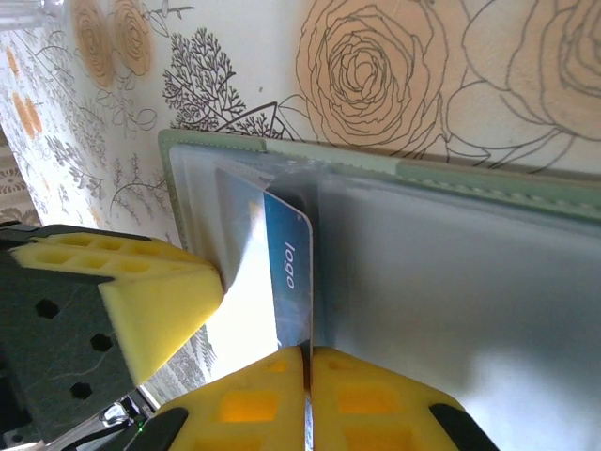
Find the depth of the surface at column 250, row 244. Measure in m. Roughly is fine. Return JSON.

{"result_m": 0.12}

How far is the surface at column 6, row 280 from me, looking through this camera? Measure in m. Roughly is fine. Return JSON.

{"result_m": 0.10}

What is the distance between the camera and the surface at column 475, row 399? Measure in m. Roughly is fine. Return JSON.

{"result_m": 0.08}

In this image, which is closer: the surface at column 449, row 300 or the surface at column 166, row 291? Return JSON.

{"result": "surface at column 449, row 300"}

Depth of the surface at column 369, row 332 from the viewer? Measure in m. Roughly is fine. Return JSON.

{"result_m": 0.10}

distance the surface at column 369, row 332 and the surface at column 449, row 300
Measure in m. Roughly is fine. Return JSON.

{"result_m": 0.03}

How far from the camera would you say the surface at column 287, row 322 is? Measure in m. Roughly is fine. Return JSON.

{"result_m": 0.10}

